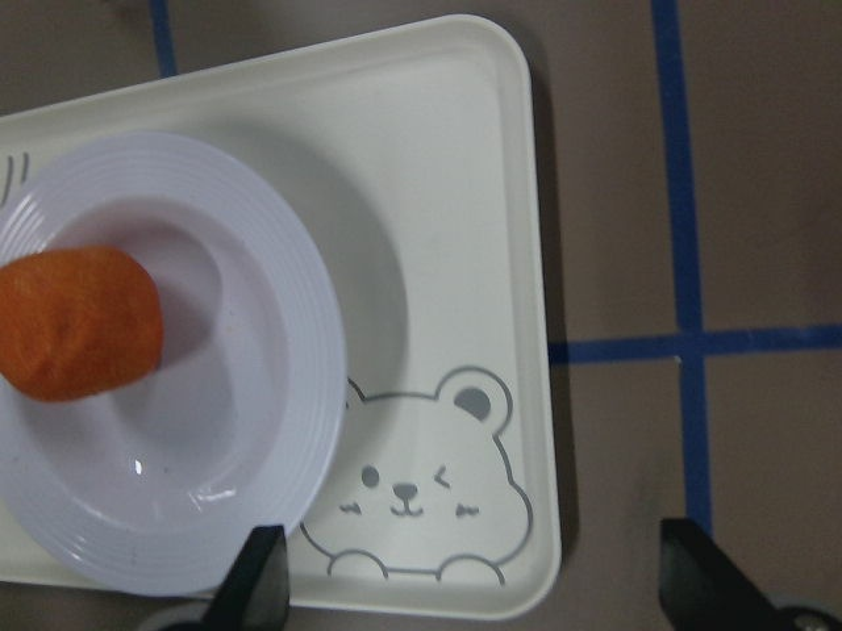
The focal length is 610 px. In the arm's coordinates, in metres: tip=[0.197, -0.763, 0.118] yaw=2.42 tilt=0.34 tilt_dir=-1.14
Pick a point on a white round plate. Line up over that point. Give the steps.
White round plate: at (145, 480)
Where the gripper would land: (530, 459)
Offset right in the image ~ -0.202 m
Offset up in the image ~ -0.018 m
Image right, in the arm's axes = (cos(yaw), sin(yaw)) = (cos(2.42), sin(2.42)) = (-0.751, 0.661)
Image up, in the arm's axes = (-sin(yaw), cos(yaw)) = (-0.661, -0.751)
Move = offset right * image right + offset up * image up = -0.202 * (-0.751, 0.661) + (-0.018) * (-0.661, -0.751) = (0.164, -0.120) m
New position = tip + move = (0.197, -0.763) + (0.164, -0.120) = (0.361, -0.883) m
Length of the move = sqrt(0.164**2 + (-0.120)**2) = 0.203 m
Lined up before the move (within 0.02 m)? 0.203 >= 0.02, so no
